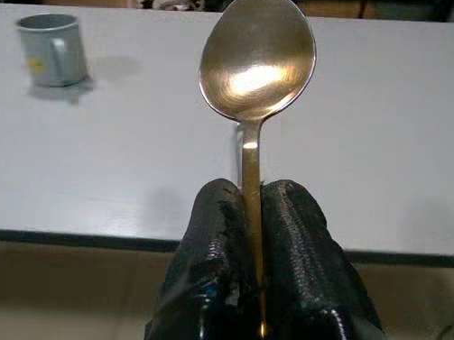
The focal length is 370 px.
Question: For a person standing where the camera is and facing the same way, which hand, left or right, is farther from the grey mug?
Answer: right

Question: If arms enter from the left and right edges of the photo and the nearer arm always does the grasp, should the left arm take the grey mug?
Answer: yes

